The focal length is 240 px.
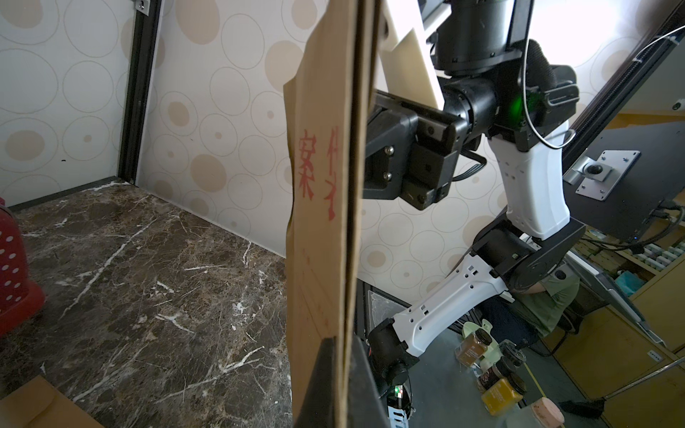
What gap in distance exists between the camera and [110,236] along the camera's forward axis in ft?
1.632

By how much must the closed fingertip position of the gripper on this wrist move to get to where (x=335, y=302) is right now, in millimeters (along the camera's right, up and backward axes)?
(-1, 23, 17)

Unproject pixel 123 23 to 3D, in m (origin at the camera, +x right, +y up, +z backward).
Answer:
(-0.477, 0.395, -0.527)

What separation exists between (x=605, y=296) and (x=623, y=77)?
45.5cm

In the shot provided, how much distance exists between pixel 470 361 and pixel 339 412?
80.7 centimetres

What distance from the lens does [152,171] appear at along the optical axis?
27.90 inches

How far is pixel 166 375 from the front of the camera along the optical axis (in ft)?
1.177

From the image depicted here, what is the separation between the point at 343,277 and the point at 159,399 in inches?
16.76

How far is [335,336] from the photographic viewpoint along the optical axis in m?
0.078

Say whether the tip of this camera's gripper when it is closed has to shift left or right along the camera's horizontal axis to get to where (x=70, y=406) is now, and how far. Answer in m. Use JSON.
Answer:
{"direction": "left", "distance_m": 0.327}

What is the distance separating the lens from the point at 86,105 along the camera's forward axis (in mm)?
530

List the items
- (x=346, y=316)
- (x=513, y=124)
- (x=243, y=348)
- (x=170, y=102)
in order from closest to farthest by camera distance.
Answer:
(x=346, y=316), (x=513, y=124), (x=243, y=348), (x=170, y=102)

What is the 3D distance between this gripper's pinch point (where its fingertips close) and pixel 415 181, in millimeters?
138

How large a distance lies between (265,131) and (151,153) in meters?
0.352

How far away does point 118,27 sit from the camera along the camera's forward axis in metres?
0.521

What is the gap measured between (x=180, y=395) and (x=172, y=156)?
1.915 ft

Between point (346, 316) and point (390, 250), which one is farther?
point (390, 250)

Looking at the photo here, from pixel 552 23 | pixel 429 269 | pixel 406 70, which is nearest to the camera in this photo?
pixel 406 70

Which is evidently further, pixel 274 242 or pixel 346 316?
pixel 274 242

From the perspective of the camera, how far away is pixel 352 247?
0.244ft

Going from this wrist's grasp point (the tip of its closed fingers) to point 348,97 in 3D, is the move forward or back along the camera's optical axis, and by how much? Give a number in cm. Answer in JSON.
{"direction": "back", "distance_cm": 2.8}

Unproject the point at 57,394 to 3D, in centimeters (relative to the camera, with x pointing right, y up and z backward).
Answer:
(-34.5, -20.6, -29.2)

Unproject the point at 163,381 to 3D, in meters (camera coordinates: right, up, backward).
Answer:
(-0.259, -0.230, -0.352)

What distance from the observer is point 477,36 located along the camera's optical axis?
0.616ft

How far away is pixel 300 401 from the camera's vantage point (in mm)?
122

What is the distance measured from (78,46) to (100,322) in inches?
19.60

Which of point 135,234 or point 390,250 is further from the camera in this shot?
point 390,250
